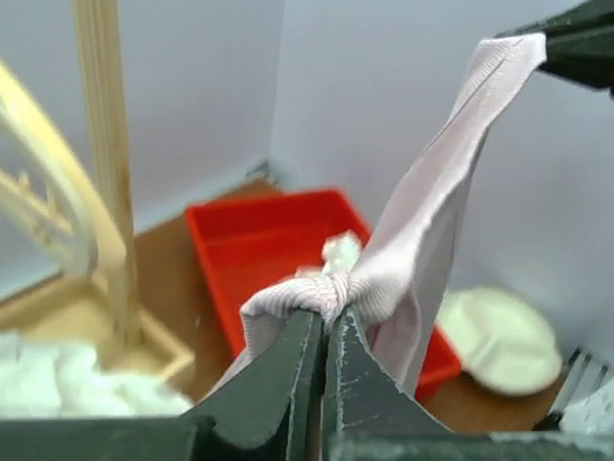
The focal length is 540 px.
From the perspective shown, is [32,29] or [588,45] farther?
[32,29]

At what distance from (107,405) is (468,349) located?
0.514 metres

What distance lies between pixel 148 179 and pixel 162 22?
10.74 inches

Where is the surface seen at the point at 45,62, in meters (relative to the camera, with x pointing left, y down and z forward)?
(0.342, -0.221, 0.732)

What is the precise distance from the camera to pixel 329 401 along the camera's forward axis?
82 mm

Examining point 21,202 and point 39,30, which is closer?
point 21,202

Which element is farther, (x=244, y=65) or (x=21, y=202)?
(x=244, y=65)

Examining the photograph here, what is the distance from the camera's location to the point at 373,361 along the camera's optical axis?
100mm

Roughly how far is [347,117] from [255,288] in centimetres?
36.6

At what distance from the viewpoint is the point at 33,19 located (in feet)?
2.276

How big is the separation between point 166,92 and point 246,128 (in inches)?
8.78

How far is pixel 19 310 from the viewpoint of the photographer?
2.460 ft

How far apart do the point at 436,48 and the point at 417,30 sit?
4.3cm

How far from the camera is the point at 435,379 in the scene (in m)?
0.698

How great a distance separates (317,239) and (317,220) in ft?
0.139

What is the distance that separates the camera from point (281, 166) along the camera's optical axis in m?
1.185

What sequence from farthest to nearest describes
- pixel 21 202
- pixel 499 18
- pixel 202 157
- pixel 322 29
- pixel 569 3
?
pixel 202 157 → pixel 322 29 → pixel 499 18 → pixel 569 3 → pixel 21 202

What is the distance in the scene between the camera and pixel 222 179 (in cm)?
112.3

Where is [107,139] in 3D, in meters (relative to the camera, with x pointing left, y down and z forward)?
(0.199, -0.092, 0.555)

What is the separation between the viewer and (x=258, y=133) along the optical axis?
3.716 feet

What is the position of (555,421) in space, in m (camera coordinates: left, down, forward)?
(-0.285, 0.220, 0.587)

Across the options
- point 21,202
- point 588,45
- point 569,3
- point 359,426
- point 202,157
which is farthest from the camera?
point 202,157

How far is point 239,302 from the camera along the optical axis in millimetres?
855
